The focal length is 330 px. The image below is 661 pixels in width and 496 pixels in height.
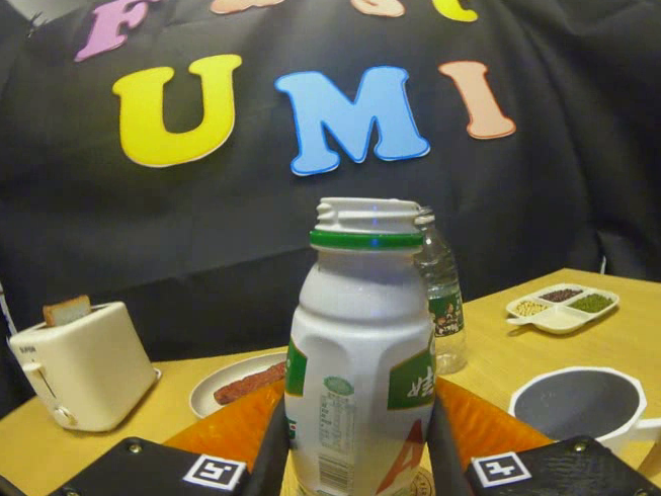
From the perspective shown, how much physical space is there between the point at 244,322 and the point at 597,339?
62.5cm

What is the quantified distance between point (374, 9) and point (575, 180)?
865 millimetres

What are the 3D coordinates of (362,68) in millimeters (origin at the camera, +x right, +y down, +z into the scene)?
(69, -518, 718)

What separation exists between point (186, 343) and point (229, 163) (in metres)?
0.445

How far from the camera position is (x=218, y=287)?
65.4cm

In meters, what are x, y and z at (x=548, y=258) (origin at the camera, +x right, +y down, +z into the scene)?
(0.626, 0.035, 0.814)

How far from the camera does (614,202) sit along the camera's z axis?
726 millimetres

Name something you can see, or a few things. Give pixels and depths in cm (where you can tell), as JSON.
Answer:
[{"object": "cup", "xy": [580, 404]}, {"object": "clear water bottle", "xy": [442, 298]}, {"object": "cream toaster", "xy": [83, 365]}, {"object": "white plate", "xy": [203, 395], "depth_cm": 36.2}]

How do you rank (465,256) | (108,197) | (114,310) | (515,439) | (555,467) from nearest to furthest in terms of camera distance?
(555,467)
(515,439)
(114,310)
(108,197)
(465,256)

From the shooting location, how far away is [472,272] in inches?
30.22

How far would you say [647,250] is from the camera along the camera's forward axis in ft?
2.091

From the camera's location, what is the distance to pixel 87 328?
1.071ft

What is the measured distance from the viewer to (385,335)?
0.312ft

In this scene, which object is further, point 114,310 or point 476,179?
point 476,179

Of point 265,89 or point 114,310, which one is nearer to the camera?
point 114,310

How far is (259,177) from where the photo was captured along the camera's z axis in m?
0.674

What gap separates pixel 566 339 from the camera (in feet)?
1.059

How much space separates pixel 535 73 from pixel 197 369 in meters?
1.290
